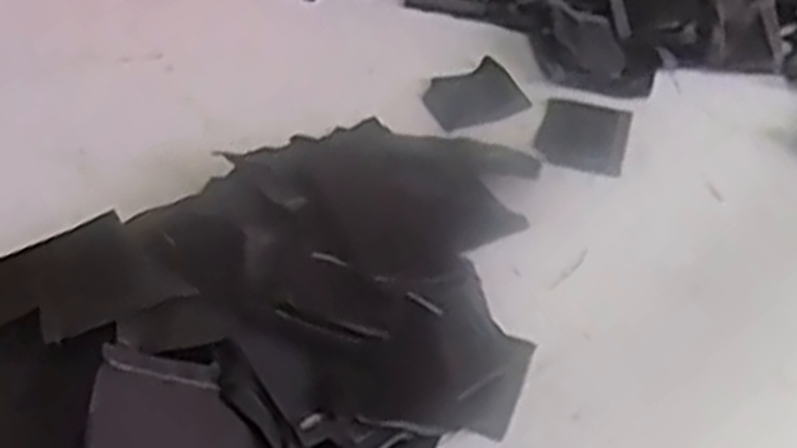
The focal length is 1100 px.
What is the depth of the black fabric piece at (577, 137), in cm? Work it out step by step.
Edge pixels: (538, 128), (627, 145)
True size ~ 5.0 cm
Size in the image = sqrt((627 - 538)**2 + (145 - 128)**2) = 91 px
Distance from the camera = focal length * true size / size in the image = 1100 * 5.0 / 91 = 60.4 cm
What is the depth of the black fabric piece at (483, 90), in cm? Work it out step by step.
Edge pixels: (430, 114), (514, 80)
True size ~ 5.3 cm
Size in the image = sqrt((514 - 430)**2 + (114 - 80)**2) = 91 px
Distance from the camera = focal length * true size / size in the image = 1100 * 5.3 / 91 = 64.1 cm
